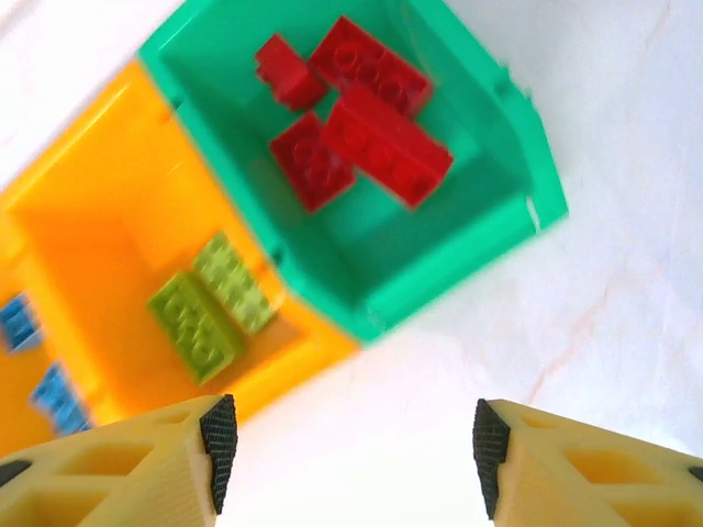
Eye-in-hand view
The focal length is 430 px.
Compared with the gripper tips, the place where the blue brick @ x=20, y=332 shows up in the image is higher.
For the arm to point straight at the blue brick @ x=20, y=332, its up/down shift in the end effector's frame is 10.9 cm down.
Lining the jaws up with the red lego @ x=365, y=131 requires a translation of 0.5 cm right and 3.5 cm up.
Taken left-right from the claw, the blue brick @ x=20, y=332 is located 23.8 cm left.
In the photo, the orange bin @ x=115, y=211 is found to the left of the gripper.
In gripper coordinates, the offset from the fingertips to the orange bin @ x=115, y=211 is 16.1 cm left, 2.6 cm down and 20.4 cm forward.
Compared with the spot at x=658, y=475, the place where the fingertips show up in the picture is higher.
